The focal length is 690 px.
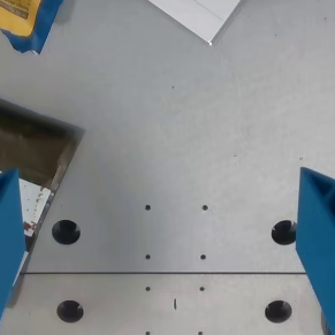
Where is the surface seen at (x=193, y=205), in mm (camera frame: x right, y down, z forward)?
(17, 24, 436)

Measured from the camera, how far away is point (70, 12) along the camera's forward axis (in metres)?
0.387

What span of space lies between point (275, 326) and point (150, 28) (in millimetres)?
220

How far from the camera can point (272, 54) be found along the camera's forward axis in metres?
0.398

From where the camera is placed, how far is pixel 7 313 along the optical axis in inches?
18.35

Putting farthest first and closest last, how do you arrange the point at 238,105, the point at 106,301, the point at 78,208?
the point at 106,301 → the point at 78,208 → the point at 238,105

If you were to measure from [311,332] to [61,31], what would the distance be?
0.260m

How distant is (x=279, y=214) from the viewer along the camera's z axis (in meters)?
0.440

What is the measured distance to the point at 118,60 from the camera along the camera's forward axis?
1.306 ft

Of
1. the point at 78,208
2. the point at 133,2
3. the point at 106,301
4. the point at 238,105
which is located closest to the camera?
the point at 133,2

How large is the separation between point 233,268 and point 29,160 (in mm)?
150

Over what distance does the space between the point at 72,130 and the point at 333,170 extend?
16.0 cm

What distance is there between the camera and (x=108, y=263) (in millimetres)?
452

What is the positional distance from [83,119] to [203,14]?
0.305 ft

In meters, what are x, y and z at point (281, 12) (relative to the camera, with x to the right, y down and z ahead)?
(0.063, -0.086, 0.388)

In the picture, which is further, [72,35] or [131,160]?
[131,160]

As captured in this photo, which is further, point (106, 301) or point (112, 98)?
point (106, 301)

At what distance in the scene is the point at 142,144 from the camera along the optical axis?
0.419 m

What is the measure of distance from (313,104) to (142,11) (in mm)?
114

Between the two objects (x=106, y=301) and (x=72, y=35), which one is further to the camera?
(x=106, y=301)

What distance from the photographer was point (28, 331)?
47.3 cm

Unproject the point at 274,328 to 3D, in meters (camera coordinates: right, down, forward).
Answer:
(0.073, 0.110, 0.474)

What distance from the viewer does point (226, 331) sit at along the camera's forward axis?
1.558 feet
